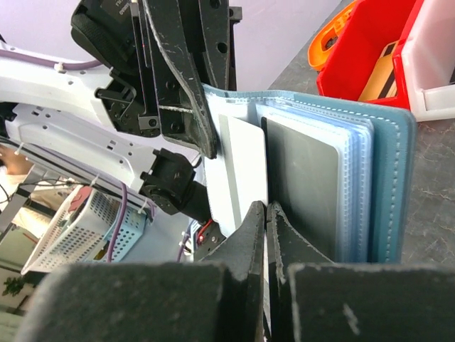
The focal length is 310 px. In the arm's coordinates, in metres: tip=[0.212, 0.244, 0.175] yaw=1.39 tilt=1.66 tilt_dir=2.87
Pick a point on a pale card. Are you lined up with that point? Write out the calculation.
Pale card: pixel (246, 160)
Spot straight below the gripper: (266, 206)
Gap right in the picture ~ 0.006 m (measured in the arm's xy plane; from this camera angle, the point appears left of the landing spot)
Gap up in the picture ~ 0.014 m
Picture right, in the arm's axes = (cos(yaw), sin(yaw)) = (cos(1.39), sin(1.39)) = (0.180, 0.984)
Picture up, in the arm's axes = (-sin(yaw), cos(yaw)) = (-0.984, 0.180)
Move = gap right * picture right + gap up * picture up = 0.006 * (0.180, 0.984) + 0.014 * (-0.984, 0.180) = (-0.013, 0.008) m
Target = tip + move = (0.212, 0.244) + (-0.013, 0.008) = (0.199, 0.252) m
Length of the move = sqrt((-0.013)**2 + 0.008**2) = 0.015 m
Lined up (within 0.02 m)? 0.015 < 0.02, so yes
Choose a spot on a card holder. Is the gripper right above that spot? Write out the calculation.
Card holder: pixel (395, 171)
Spot straight below the gripper: (266, 206)
Gap right in the picture ~ 0.065 m
Gap up in the picture ~ -0.031 m (measured in the arm's xy plane; from this camera angle, the point appears above the landing spot)
Picture right, in the arm's axes = (cos(yaw), sin(yaw)) = (cos(1.39), sin(1.39)) = (0.180, 0.984)
Picture up, in the arm's axes = (-sin(yaw), cos(yaw)) = (-0.984, 0.180)
Move = gap right * picture right + gap up * picture up = 0.065 * (0.180, 0.984) + (-0.031) * (-0.984, 0.180) = (0.042, 0.058) m
Target = tip + move = (0.212, 0.244) + (0.042, 0.058) = (0.254, 0.302) m
Length of the move = sqrt(0.042**2 + 0.058**2) = 0.072 m
Lined up (within 0.02 m)? 0.072 >= 0.02, so no
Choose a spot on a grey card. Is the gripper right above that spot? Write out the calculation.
Grey card: pixel (301, 184)
Spot straight below the gripper: (266, 206)
Gap right in the picture ~ 0.030 m
Gap up in the picture ~ -0.013 m (measured in the arm's xy plane; from this camera angle, the point appears above the landing spot)
Picture right, in the arm's axes = (cos(yaw), sin(yaw)) = (cos(1.39), sin(1.39)) = (0.180, 0.984)
Picture up, in the arm's axes = (-sin(yaw), cos(yaw)) = (-0.984, 0.180)
Move = gap right * picture right + gap up * picture up = 0.030 * (0.180, 0.984) + (-0.013) * (-0.984, 0.180) = (0.018, 0.027) m
Target = tip + move = (0.212, 0.244) + (0.018, 0.027) = (0.230, 0.271) m
Length of the move = sqrt(0.018**2 + 0.027**2) = 0.032 m
Lined up (within 0.02 m)? 0.032 >= 0.02, so no
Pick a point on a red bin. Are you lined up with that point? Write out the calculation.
Red bin: pixel (354, 58)
Spot straight below the gripper: (266, 206)
Gap right in the picture ~ 0.042 m
Gap up in the picture ~ 0.305 m
Picture right, in the arm's axes = (cos(yaw), sin(yaw)) = (cos(1.39), sin(1.39)) = (0.180, 0.984)
Picture up, in the arm's axes = (-sin(yaw), cos(yaw)) = (-0.984, 0.180)
Move = gap right * picture right + gap up * picture up = 0.042 * (0.180, 0.984) + 0.305 * (-0.984, 0.180) = (-0.293, 0.096) m
Target = tip + move = (0.212, 0.244) + (-0.293, 0.096) = (-0.081, 0.340) m
Length of the move = sqrt((-0.293)**2 + 0.096**2) = 0.308 m
Lined up (within 0.02 m)? 0.308 >= 0.02, so no
